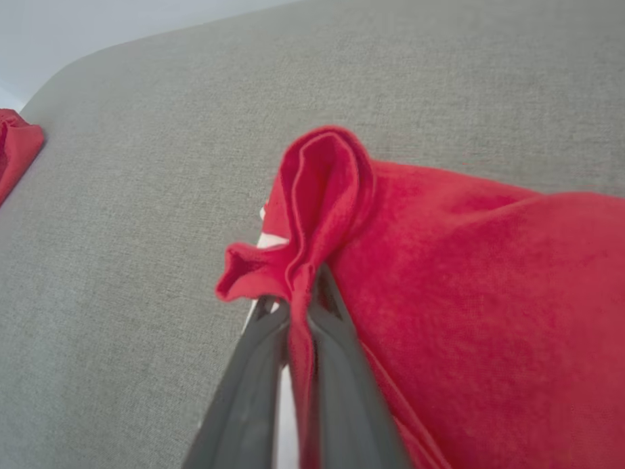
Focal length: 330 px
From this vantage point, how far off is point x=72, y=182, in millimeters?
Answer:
283 millimeters
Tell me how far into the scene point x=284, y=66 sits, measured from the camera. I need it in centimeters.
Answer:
25.9 centimeters
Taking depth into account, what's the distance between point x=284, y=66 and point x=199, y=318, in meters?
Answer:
0.193 meters
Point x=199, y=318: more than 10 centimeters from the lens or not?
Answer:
yes
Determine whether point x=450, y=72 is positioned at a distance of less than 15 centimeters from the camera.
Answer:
no
